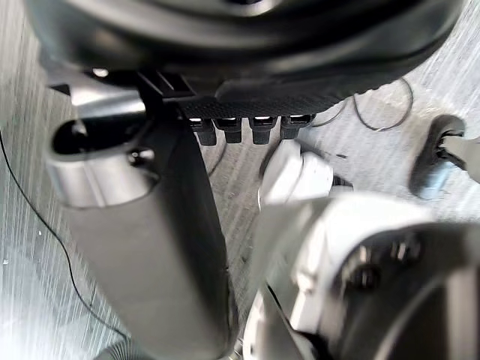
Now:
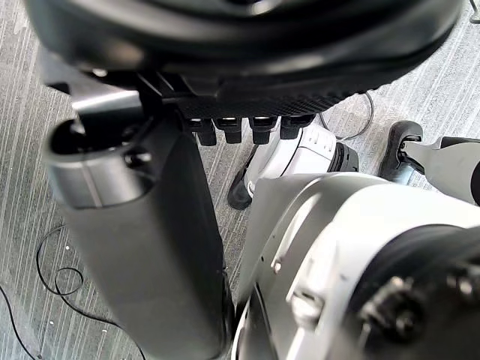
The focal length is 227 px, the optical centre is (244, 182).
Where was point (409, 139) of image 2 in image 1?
[449, 134]
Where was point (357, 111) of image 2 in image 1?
[395, 102]
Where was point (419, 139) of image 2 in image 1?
[461, 135]
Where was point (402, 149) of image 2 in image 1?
[440, 144]
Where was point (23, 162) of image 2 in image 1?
hidden
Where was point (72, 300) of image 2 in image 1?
hidden
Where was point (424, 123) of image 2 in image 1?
[469, 117]
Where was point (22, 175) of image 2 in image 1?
hidden
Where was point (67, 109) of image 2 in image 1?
hidden
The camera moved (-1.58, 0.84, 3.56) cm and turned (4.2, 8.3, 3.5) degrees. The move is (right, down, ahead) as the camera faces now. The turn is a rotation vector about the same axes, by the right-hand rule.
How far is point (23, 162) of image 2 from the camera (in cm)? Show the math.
In image 1: hidden, so can't triangulate
Estimated depth ≈ 66.3 cm
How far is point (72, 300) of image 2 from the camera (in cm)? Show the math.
In image 1: hidden, so can't triangulate
Estimated depth ≈ 70.9 cm
